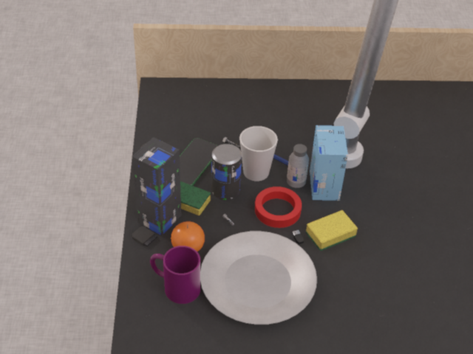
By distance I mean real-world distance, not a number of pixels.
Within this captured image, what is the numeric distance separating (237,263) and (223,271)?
3.8cm

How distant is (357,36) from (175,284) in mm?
876

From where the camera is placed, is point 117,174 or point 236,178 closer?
point 236,178

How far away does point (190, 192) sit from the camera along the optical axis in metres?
1.731

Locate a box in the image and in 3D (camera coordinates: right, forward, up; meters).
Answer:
(157, 185), at (-0.162, 1.560, -0.017)

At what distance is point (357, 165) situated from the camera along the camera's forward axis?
1842 mm

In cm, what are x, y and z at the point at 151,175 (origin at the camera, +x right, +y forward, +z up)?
(-17.4, 155.1, 0.4)

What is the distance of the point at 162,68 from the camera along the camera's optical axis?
205.0cm

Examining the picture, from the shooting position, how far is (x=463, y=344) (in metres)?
1.497

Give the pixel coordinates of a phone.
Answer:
(195, 160)

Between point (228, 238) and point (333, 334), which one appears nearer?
point (333, 334)

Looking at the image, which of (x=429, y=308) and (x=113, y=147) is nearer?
(x=429, y=308)

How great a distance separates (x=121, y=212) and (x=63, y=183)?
0.920ft

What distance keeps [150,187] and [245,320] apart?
338 millimetres

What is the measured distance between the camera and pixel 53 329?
249.6 cm

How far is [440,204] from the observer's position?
1765 mm

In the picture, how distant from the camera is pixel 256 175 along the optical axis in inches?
70.15

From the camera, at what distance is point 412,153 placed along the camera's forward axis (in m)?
1.885

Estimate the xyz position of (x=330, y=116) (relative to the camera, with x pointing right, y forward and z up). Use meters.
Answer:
(0.245, 1.977, 0.159)
